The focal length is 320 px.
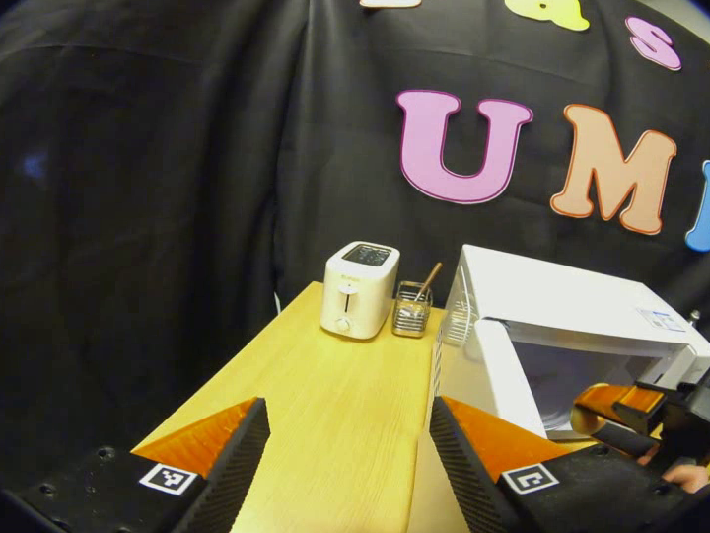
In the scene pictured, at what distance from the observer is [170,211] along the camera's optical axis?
0.495 meters

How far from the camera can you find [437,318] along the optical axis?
0.693 meters

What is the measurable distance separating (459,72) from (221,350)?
99.1 cm

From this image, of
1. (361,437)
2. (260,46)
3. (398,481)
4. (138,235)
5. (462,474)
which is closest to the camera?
(462,474)

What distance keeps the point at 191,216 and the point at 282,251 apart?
1.053 feet

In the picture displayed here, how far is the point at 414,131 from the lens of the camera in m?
0.675

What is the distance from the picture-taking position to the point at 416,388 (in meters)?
0.478

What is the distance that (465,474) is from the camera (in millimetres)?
82

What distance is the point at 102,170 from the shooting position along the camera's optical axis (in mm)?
339

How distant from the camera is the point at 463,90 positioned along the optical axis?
596 millimetres

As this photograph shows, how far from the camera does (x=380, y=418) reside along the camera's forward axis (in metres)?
0.408

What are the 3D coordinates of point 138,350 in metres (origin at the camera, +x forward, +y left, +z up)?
(0.461, 0.398, -0.177)

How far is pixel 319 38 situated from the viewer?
2.121ft

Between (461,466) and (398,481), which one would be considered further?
(398,481)

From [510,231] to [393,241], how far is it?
289 mm

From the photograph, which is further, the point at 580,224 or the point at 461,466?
the point at 580,224

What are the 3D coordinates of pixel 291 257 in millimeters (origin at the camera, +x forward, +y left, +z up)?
(834, 171, 29)

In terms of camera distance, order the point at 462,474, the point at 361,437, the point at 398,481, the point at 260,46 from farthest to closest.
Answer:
1. the point at 260,46
2. the point at 361,437
3. the point at 398,481
4. the point at 462,474

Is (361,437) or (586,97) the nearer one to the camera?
(361,437)

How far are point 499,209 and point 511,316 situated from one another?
47.3 cm

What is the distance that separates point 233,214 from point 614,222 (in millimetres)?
913

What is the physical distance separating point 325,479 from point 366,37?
3.390 ft

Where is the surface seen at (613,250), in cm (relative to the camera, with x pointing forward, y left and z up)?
(57.2, -62.9, 4.4)
